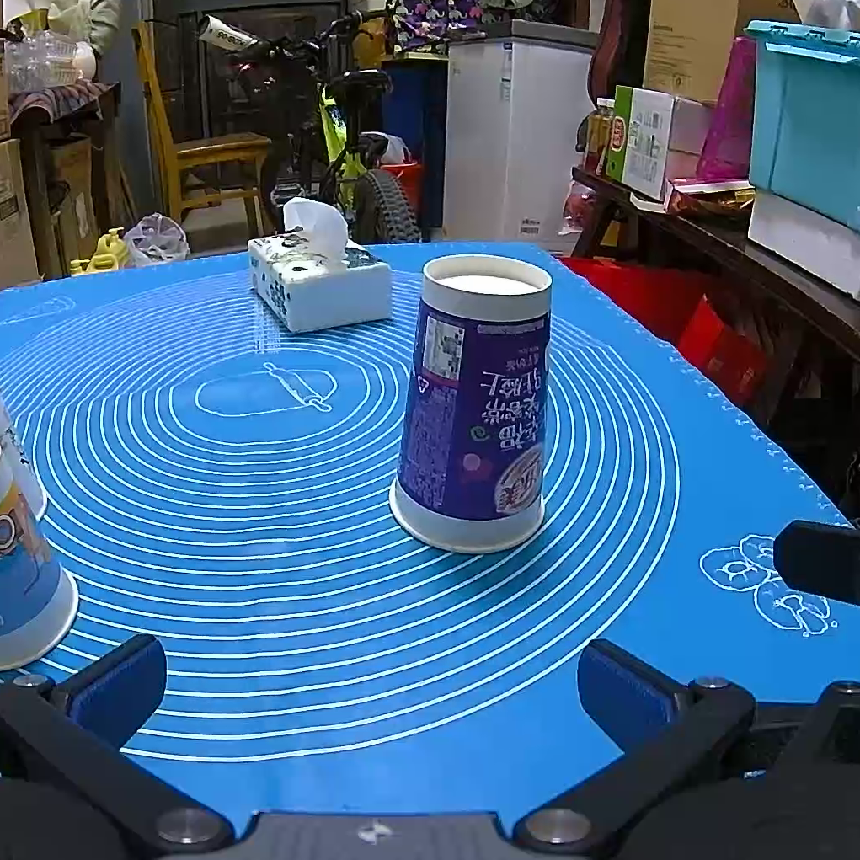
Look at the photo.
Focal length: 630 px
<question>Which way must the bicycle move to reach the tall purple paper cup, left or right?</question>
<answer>Right.</answer>
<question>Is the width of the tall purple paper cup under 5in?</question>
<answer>Yes.</answer>
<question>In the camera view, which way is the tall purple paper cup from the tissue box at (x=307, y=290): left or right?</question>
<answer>Right.</answer>
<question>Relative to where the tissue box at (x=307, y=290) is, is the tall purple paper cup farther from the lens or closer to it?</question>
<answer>Closer.</answer>
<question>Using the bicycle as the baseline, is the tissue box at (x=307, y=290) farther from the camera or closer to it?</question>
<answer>Closer.</answer>
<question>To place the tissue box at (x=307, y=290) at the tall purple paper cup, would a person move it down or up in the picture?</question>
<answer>Down.</answer>
